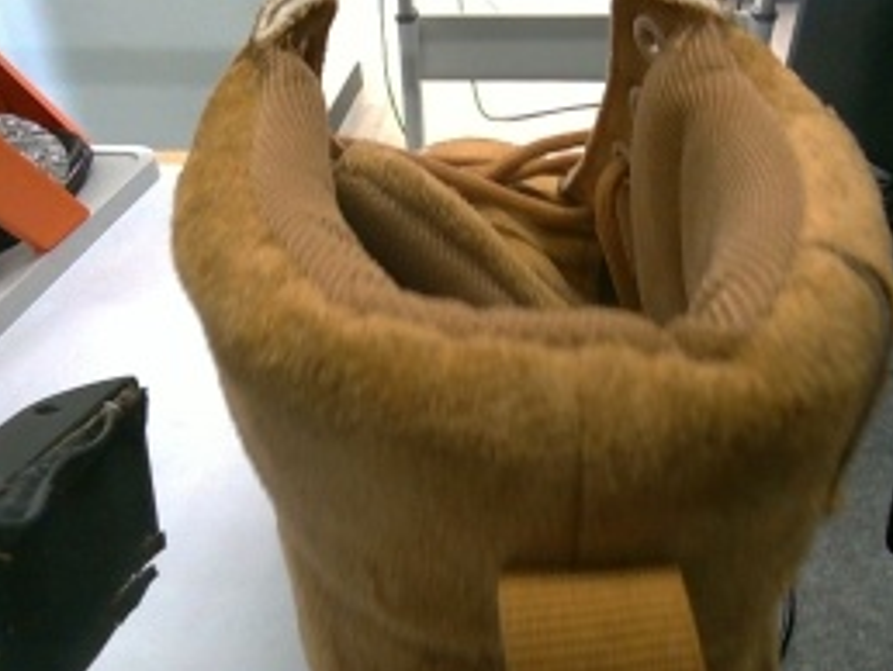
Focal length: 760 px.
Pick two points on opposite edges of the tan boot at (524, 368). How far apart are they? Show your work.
True size ≈ 6.2 cm
Edges: (219, 368), (884, 368)
Size in the image = 884 - 219 = 665 px
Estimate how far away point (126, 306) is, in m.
0.322
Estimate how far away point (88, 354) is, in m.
0.297
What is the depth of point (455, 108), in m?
2.183
